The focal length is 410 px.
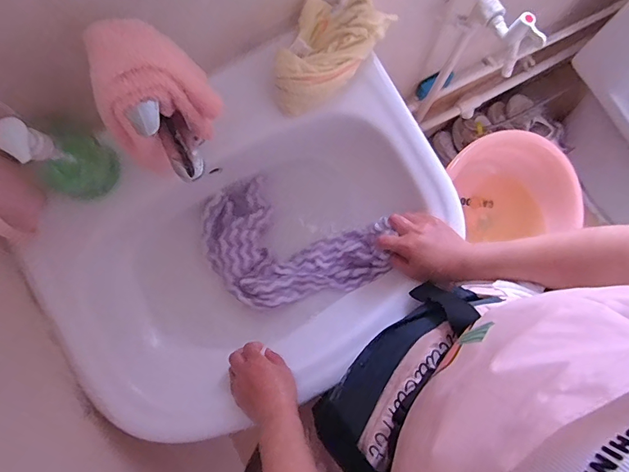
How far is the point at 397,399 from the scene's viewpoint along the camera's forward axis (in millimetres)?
369

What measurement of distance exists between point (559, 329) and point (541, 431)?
9.1cm

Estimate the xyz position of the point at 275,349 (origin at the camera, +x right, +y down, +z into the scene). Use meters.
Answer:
(-0.060, 0.175, 0.630)

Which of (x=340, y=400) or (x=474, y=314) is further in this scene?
(x=340, y=400)

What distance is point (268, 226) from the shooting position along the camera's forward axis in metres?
0.673

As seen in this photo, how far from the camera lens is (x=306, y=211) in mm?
671

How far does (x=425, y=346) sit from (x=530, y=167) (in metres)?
0.795

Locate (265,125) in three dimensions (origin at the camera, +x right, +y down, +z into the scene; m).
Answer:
(-0.074, -0.166, 0.619)

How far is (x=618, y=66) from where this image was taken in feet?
3.456

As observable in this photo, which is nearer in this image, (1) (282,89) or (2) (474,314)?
(2) (474,314)

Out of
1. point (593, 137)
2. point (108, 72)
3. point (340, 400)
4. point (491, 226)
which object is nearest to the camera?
point (108, 72)

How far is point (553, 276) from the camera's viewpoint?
41.9 centimetres

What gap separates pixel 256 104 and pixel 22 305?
1.505 ft

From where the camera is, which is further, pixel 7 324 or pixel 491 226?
pixel 491 226

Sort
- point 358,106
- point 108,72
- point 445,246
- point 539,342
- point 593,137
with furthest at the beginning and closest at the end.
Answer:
1. point 593,137
2. point 358,106
3. point 445,246
4. point 108,72
5. point 539,342

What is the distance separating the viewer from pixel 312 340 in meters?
0.616

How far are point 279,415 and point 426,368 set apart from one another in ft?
0.650

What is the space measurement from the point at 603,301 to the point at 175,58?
404 mm

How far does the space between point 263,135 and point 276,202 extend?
0.108m

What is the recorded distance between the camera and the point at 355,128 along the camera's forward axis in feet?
1.978

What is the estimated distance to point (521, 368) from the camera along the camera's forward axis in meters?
0.220

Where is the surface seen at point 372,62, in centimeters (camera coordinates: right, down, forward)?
(8.4, -24.9, 59.1)

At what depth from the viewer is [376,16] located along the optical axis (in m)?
0.532
